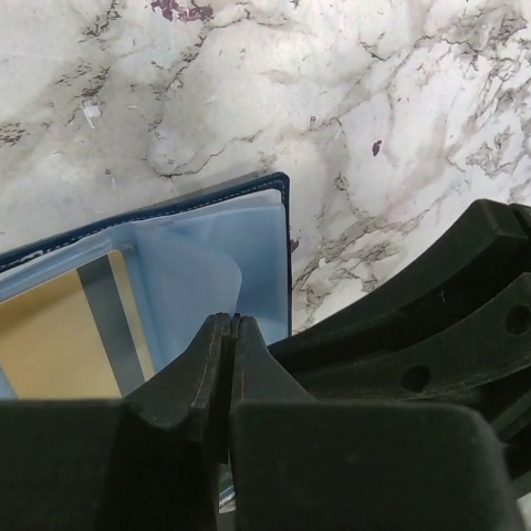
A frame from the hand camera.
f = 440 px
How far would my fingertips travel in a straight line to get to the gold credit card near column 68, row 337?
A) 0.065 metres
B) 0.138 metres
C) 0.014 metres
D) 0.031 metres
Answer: A
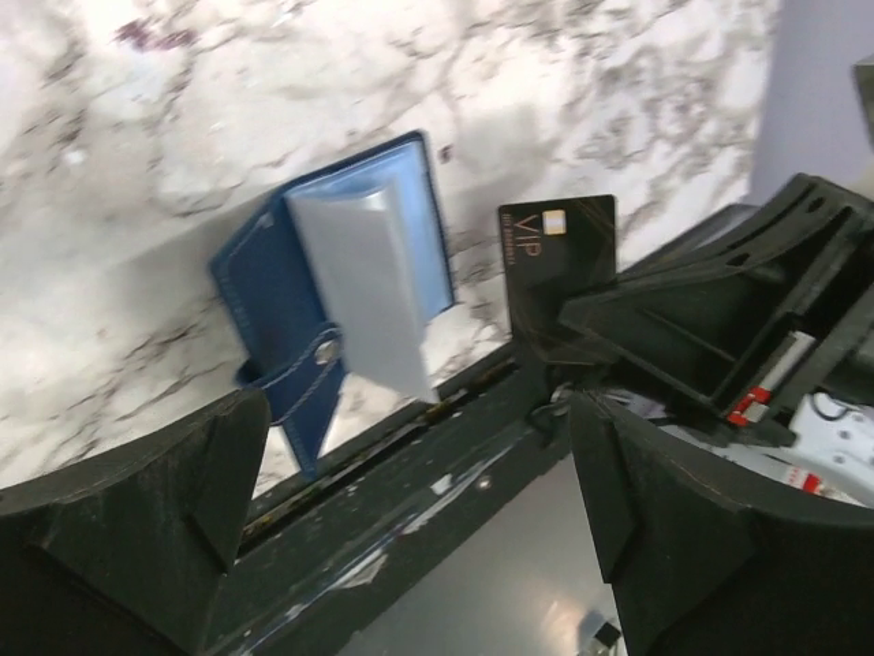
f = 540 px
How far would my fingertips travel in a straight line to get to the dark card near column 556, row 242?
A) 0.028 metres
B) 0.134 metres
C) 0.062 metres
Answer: B
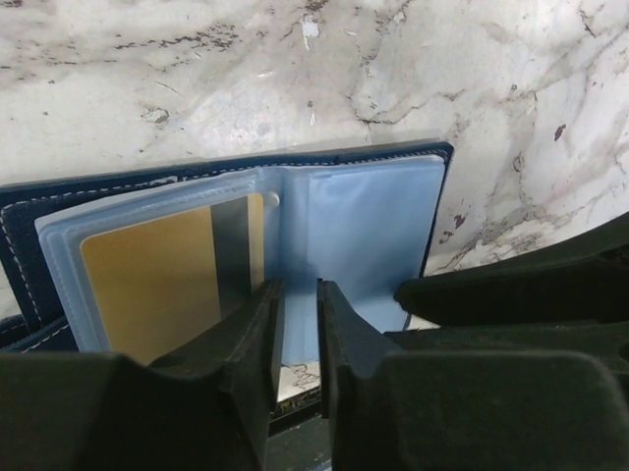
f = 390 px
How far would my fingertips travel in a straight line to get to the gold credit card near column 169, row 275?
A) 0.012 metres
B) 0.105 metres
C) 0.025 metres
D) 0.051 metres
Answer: D
